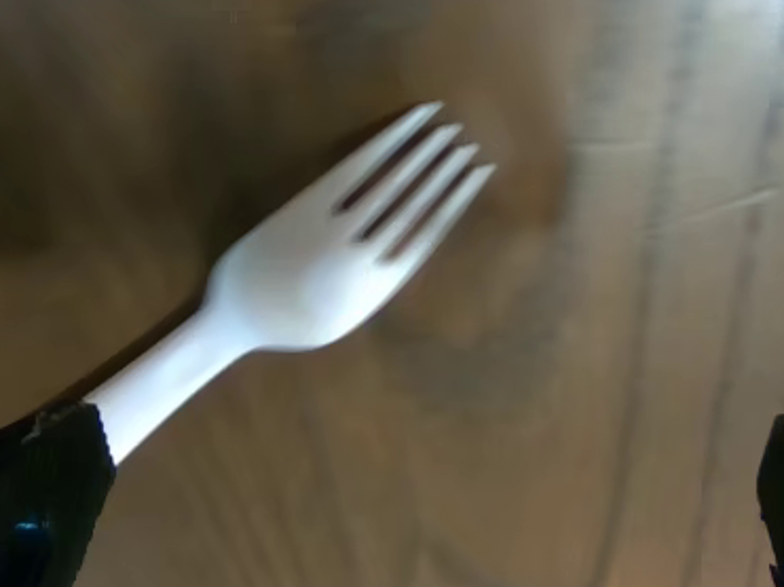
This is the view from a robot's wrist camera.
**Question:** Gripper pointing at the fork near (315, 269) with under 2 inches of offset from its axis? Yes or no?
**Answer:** Yes.

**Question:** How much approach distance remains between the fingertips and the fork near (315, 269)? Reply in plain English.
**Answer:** Measured along the approach axis, the fingertips are short of the fork near (315, 269) by 3.6 centimeters.

